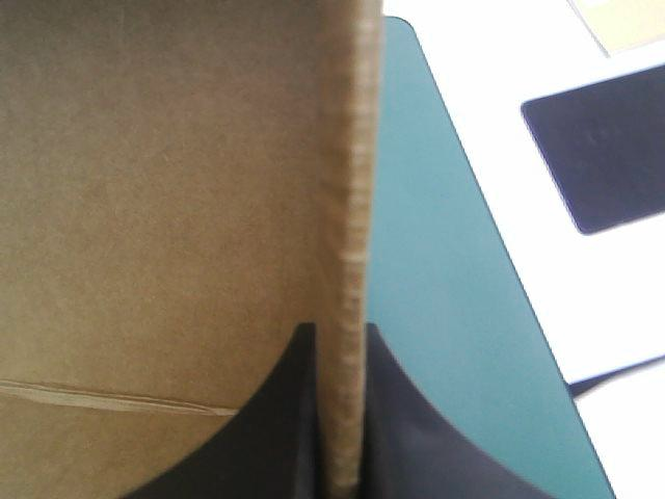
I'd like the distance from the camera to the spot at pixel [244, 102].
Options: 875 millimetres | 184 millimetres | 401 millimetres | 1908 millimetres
184 millimetres
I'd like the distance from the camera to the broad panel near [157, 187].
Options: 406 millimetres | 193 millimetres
193 millimetres
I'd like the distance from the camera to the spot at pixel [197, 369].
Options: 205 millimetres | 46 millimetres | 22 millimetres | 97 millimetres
205 millimetres
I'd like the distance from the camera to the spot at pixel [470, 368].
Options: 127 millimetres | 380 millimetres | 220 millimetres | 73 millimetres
380 millimetres
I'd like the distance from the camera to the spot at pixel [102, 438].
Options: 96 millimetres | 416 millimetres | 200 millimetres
200 millimetres
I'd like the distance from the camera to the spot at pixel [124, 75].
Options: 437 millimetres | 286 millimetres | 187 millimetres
187 millimetres
